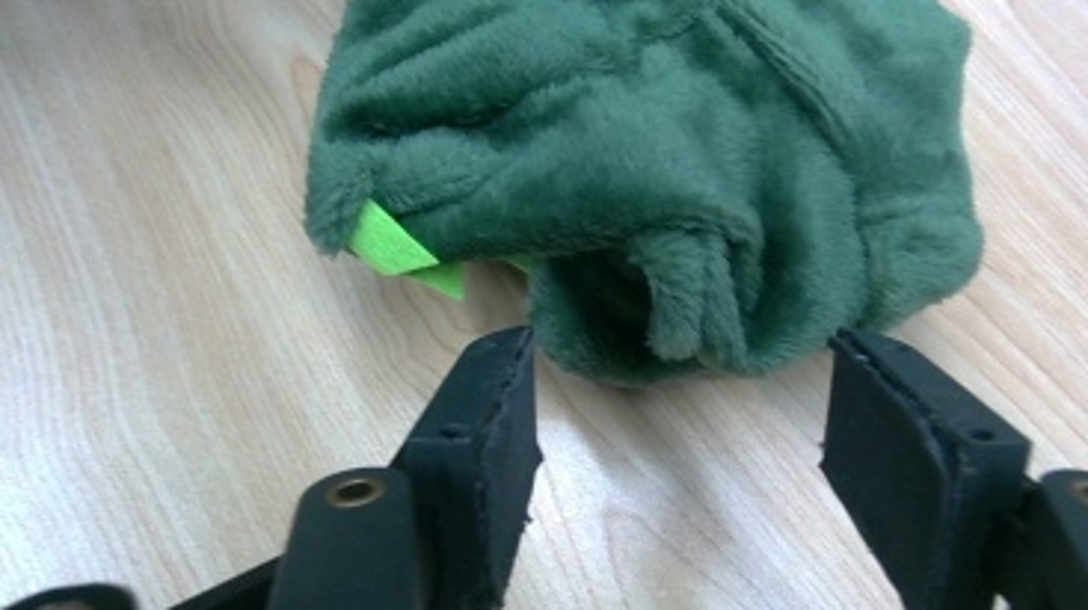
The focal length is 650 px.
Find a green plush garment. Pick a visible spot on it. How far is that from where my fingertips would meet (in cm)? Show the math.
Where the fingertips would meet: pixel (677, 383), depth: about 11.2 cm
Green plush garment: pixel (677, 134), depth: about 11.0 cm
Ahead = object depth - fingertip depth = 11.0 - 11.2 = -0.2 cm
Right of the fingertips: about 0.0 cm
Down from the fingertips: about -4.3 cm
Straight-line distance = sqrt(ahead^2 + right^2 + down^2) = sqrt((-0.2)^2 + 0.0^2 + (-4.3)^2) = 4.3 cm
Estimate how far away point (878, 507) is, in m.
0.086
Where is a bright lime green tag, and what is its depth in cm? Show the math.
Location: (386, 247)
Edges: (360, 224), (462, 301)
Span in the image = sqrt((462 - 360)^2 + (301 - 224)^2) = 128 px
Actual span: about 2.3 cm
Distance = focal length * actual span / span in the image = 650 * 2.3 / 128 = 11.7 cm
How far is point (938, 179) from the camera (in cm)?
13.5
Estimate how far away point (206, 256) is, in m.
0.155
